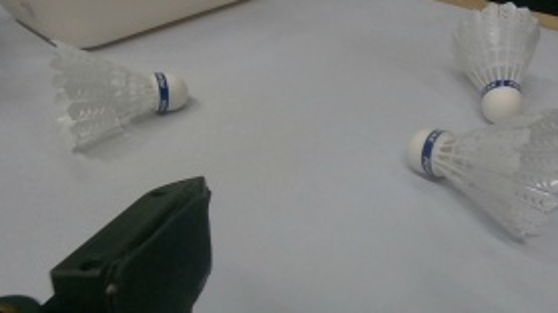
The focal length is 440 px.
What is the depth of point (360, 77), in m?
0.345
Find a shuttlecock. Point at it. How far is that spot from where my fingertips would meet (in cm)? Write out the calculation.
Where the fingertips would meet: at (380, 211), depth ≈ 11.2 cm
Shuttlecock: at (502, 161), depth ≈ 19.5 cm
Forward = object depth − fingertip depth = 19.5 − 11.2 = 8.3 cm
Right of the fingertips ≈ 6.2 cm
Down from the fingertips ≈ -1.6 cm
Distance = √(forward² + right² + down²) = √(8.3² + 6.2² + (-1.6)²) = 10.5 cm
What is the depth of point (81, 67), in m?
0.248
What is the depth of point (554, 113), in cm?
19.9
